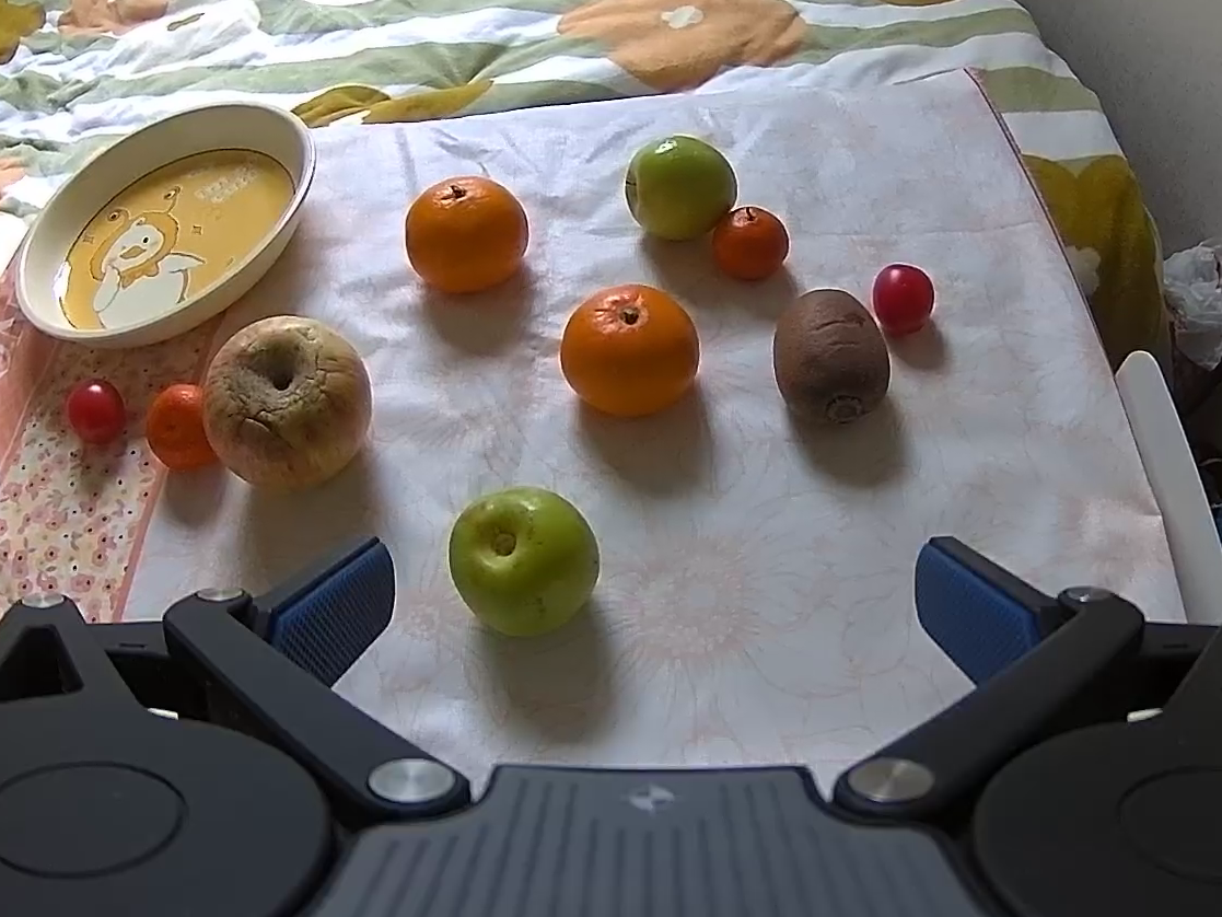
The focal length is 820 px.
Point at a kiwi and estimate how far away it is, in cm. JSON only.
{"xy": [829, 352], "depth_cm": 33.0}
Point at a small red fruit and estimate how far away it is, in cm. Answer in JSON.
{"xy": [902, 298], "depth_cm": 36.7}
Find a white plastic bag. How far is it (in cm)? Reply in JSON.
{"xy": [1218, 288], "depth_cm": 75.1}
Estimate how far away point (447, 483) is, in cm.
33.0
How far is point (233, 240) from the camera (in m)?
0.418
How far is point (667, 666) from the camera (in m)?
0.281
